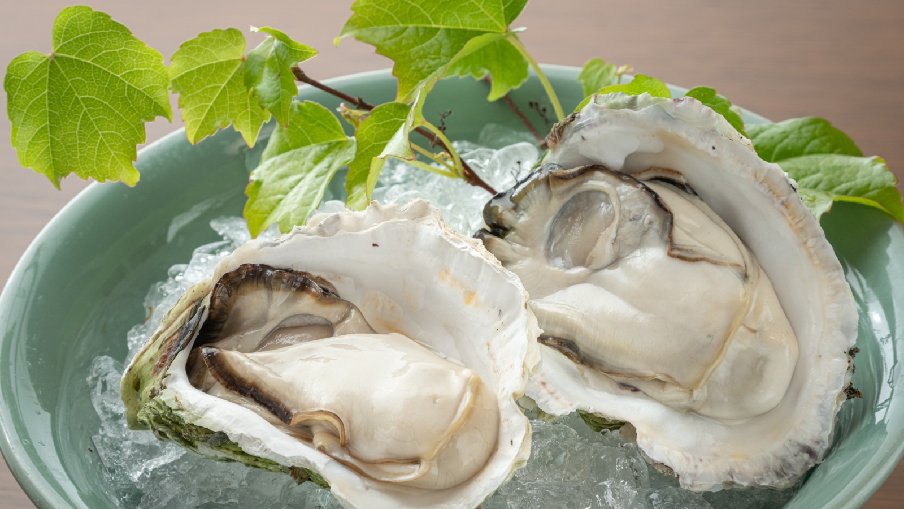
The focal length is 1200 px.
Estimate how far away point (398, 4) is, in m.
0.352
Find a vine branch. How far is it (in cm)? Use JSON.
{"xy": [418, 130], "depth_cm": 40.0}
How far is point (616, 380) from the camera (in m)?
0.316
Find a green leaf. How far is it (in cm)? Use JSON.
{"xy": [826, 165], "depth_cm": 36.6}
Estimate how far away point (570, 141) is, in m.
0.318
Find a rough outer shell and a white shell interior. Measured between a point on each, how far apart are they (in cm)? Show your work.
Rough outer shell: at (391, 298), depth ≈ 31.3 cm
White shell interior: at (777, 257), depth ≈ 31.2 cm
Difference across the image ≈ 10.1 cm
Depth difference = 31.3 - 31.2 = 0.1 cm
Distance = √(difference across the image² + depth difference²) = √(10.1² + 0.1²) = 10.1 cm
